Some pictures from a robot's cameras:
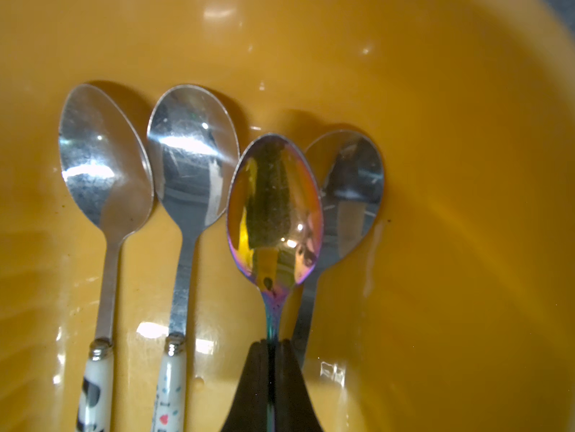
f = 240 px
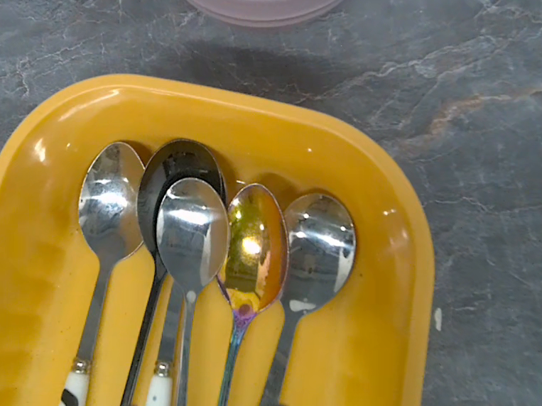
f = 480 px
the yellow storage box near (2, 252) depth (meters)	0.18
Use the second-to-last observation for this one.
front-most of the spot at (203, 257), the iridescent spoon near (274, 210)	iridescent spoon near (274, 210)
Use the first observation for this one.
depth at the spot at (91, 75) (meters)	0.07
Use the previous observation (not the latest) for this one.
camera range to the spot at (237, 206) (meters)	0.08
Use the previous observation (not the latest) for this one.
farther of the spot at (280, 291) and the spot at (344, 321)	spot at (344, 321)
